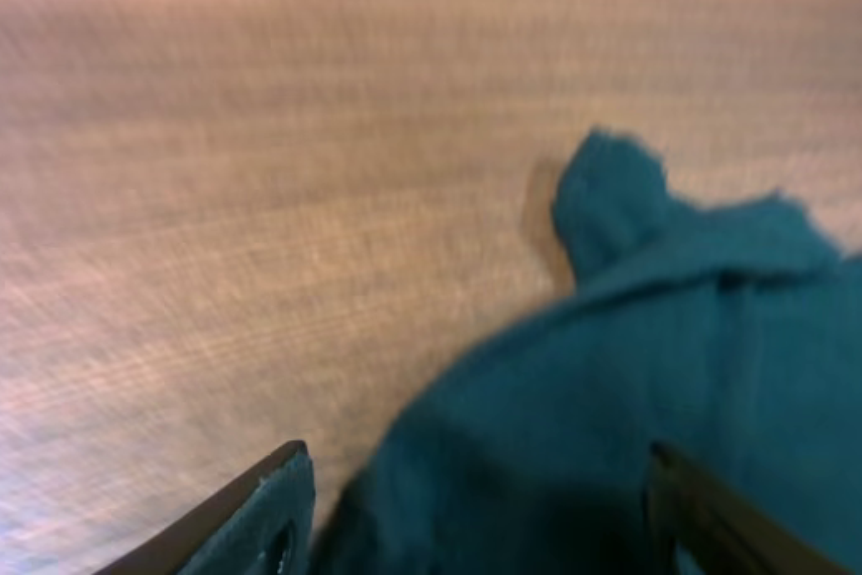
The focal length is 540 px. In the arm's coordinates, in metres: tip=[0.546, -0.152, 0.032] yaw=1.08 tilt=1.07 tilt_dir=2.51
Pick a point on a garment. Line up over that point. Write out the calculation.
Garment: at (809, 364)
Going straight down, the gripper lands at: (435, 514)
Gap right in the image ≈ 0.130 m
Gap up in the image ≈ 0.056 m
Image right, in the arm's axes = (cos(yaw), sin(yaw)) = (cos(1.08), sin(1.08)) = (0.471, 0.882)
Image up, in the arm's axes = (-sin(yaw), cos(yaw)) = (-0.882, 0.471)
Move = gap right × image right + gap up × image up = 0.130 × (0.471, 0.882) + 0.056 × (-0.882, 0.471) = (0.012, 0.141) m
Target = tip + move = (0.546, -0.152) + (0.012, 0.141) = (0.558, -0.011) m
Distance to move = √(0.012² + 0.141²) = 0.142 m
Lined up before moving (within 0.02 m)? 0.142 ≥ 0.02, so no
